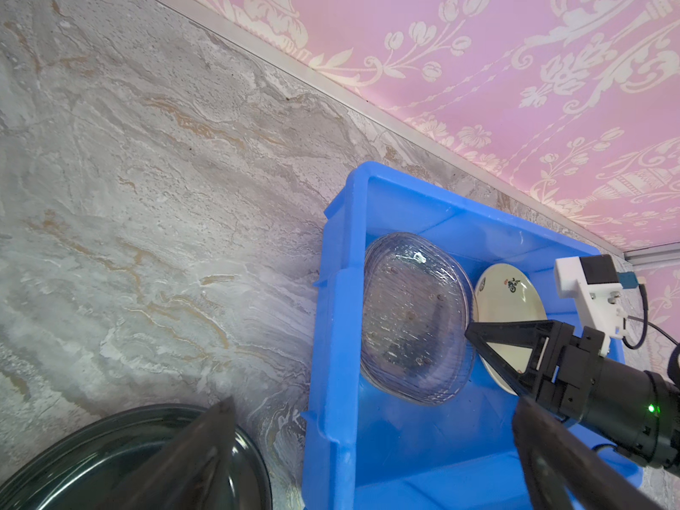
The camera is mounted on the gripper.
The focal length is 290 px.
Operator: fingertip offset to the blue plastic bin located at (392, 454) in gripper frame? Measure in cm.
Robot: Right by 1.9 cm, down by 18.8 cm, forward by 9.6 cm
Operator: I need the distance between the fingertips and the cream plate located at (506, 296). Measure in cm.
Robot: 34.9 cm
Operator: Could you work out how far sideways the hand has to go to line up with the black plate located at (67, 479)? Measure in cm.
Robot: Left by 17.1 cm
Operator: What vertical jog, in the end effector's frame, puts the fingertips in line with the black plate located at (67, 479)? Measure in cm.
Robot: Down by 9.2 cm
Operator: Along the gripper's pointing direction, would the black plate located at (67, 479) lie beyond a 7.2 cm advance? Answer yes or no.
Robot: No
